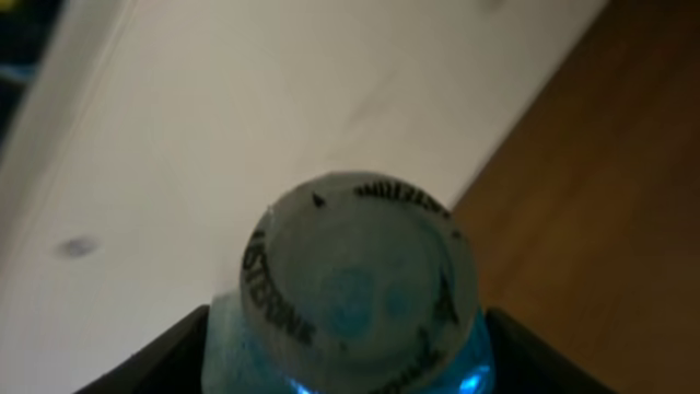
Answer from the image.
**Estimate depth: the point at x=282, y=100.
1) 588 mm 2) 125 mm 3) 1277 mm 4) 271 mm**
4)

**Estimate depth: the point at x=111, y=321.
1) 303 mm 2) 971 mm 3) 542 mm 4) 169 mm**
1)

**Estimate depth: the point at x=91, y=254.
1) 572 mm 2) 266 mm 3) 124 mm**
2)

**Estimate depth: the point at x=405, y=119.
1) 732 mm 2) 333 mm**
2)

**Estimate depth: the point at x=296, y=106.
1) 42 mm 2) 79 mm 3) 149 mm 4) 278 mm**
4)

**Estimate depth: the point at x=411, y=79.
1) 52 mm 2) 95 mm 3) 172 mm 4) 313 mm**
4)

